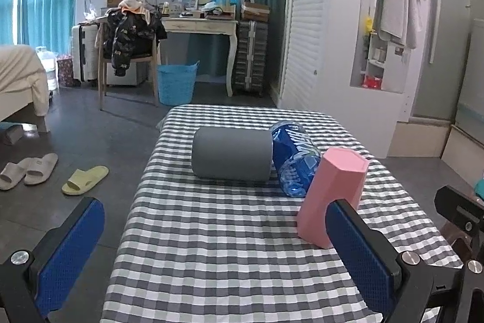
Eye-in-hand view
teleop here, will the grey cylinder seen at (222, 152) fit between the pads at 5 cm open?
A) Yes
B) No
Answer: B
How much distance separates the camera from the grey cylinder seen at (222, 152)?
A) 64.2 cm
B) 34.2 cm
C) 120.6 cm
D) 226.5 cm
Answer: B
How far from the camera would you say the blue plastic bottle seen at (295, 156) is?
A) 14.4 cm
B) 31.6 cm
Answer: B
Give an estimate of the overall length of the grey cylinder seen at (222, 152).
A) 16.4 cm
B) 6.4 cm
C) 26.4 cm
D) 10.2 cm
Answer: D
